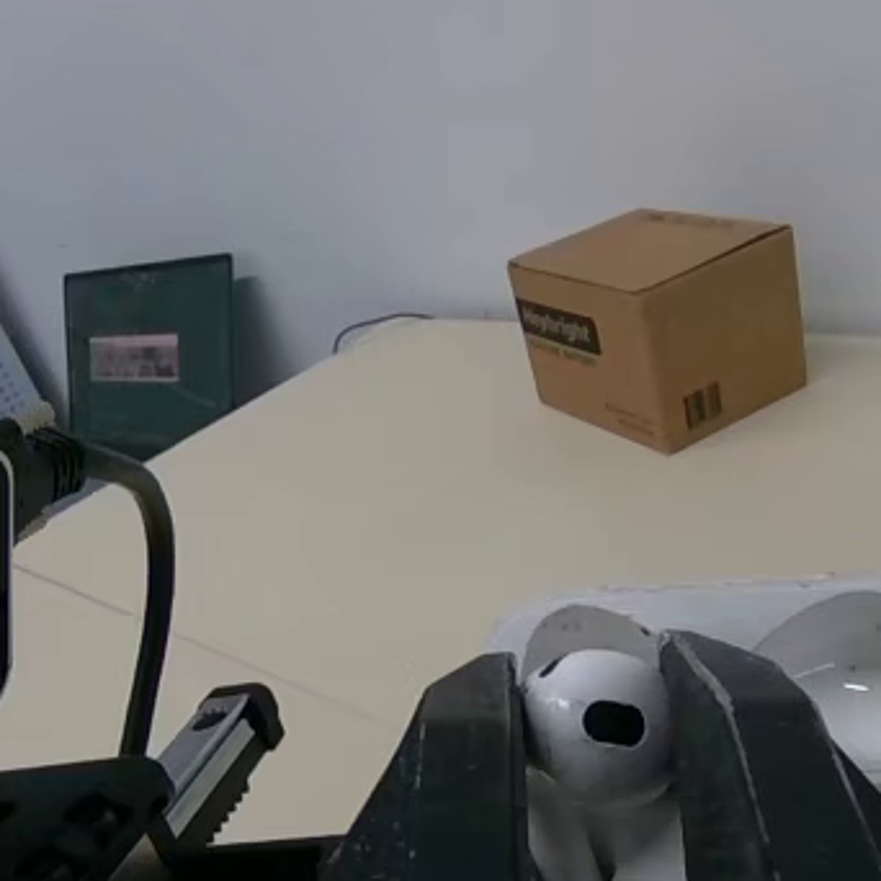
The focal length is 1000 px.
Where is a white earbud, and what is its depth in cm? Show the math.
Pixel: (598, 714)
Edge pixels: (596, 650), (596, 805)
Size in the image = 805 − 650 = 155 px
True size ≈ 1.5 cm
Depth = focal length × true size / size in the image = 1000 × 1.5 / 155 = 9.7 cm
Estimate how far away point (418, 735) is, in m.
0.08
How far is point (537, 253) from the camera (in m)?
0.60
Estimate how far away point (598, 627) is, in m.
0.10
